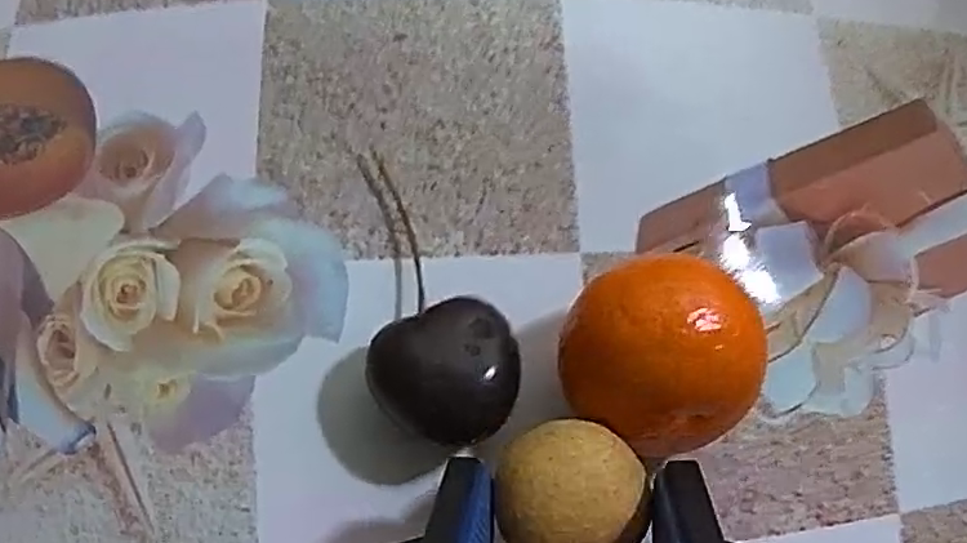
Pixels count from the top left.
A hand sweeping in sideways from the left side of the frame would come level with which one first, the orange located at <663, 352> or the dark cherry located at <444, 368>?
the dark cherry
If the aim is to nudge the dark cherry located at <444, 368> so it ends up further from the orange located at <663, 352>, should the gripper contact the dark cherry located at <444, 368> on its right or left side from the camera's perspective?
right
